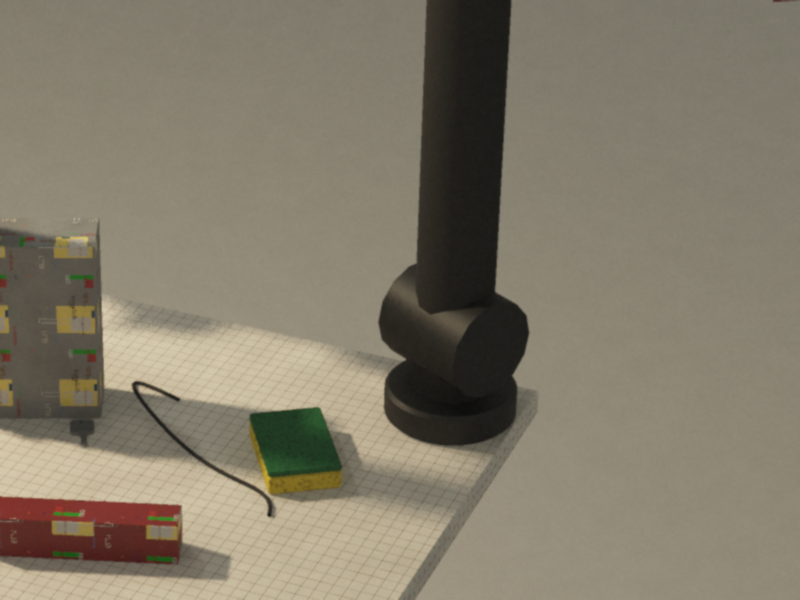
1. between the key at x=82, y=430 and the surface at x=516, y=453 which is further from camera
the surface at x=516, y=453
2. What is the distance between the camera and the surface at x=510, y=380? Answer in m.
2.74 metres
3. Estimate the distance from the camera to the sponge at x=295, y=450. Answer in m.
2.63 metres
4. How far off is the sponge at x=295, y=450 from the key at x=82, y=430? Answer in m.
0.23 metres
